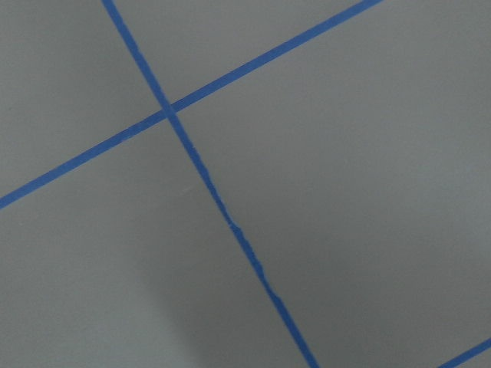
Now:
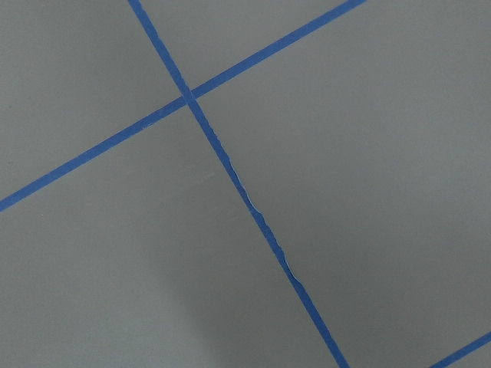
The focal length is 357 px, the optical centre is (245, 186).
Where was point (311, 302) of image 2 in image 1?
[289, 317]
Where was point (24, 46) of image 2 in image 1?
[5, 58]
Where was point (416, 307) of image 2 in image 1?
[395, 323]
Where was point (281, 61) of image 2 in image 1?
[261, 76]
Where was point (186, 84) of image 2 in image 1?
[166, 98]
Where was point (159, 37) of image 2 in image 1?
[139, 51]
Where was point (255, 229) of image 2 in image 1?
[234, 243]
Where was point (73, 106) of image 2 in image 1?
[53, 118]
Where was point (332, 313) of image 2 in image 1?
[310, 329]
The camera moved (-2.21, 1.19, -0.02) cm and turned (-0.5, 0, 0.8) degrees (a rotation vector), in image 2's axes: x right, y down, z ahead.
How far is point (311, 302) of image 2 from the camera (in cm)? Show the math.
In image 1: (289, 317)
Lens distortion: small
With the camera's turn undone = (289, 317) rotated by (0.5, 0, -0.8) degrees = (291, 313)
Disparity in x = 291 - 311 = -20 px
Pixels from centre = 291 - 245 = 46 px
Depth = (focal length * move right - pixels from centre * move ahead) / disparity = (357 * (-2.21) - 46 * (-0.02)) / (-20) = (-788.97 - (-0.92)) / (-20) = -788.05 / (-20) = 39.4 cm
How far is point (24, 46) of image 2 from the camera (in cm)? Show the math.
In image 1: (5, 58)
Lens distortion: small
With the camera's turn undone = (5, 58) rotated by (0.5, 0, -0.8) degrees = (2, 58)
Disparity in x = 2 - 24 = -22 px
Pixels from centre = 2 - 245 = -243 px
Depth = (focal length * move right - pixels from centre * move ahead) / disparity = (357 * (-2.21) - (-243) * (-0.02)) / (-22) = (-788.97 - 4.86) / (-22) = -793.83 / (-22) = 36.1 cm
